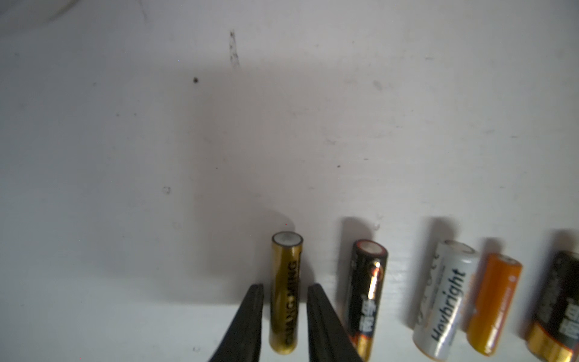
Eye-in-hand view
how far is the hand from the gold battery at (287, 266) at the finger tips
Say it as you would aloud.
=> Two centimetres.
